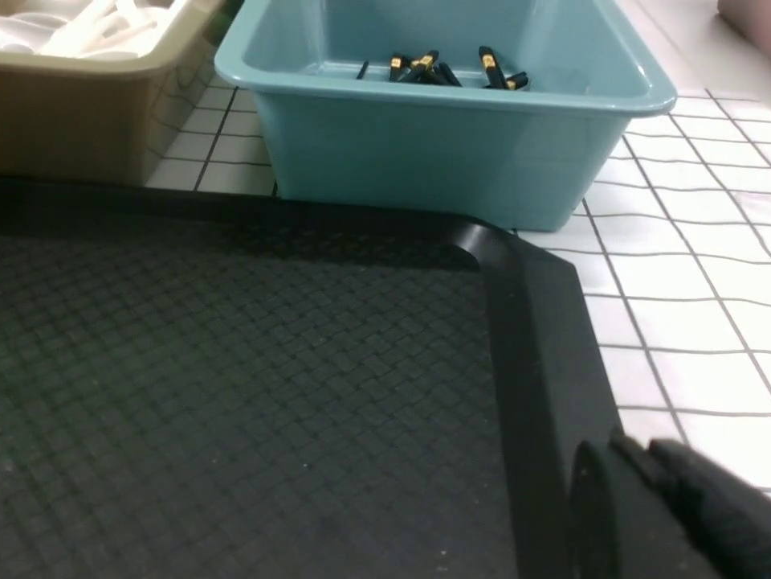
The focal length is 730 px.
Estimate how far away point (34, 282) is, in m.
0.367
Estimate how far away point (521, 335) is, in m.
0.318
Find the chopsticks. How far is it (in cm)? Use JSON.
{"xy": [438, 71], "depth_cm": 54.9}
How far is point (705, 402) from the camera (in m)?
0.312
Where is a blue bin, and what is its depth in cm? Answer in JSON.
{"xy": [446, 161], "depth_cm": 37.6}
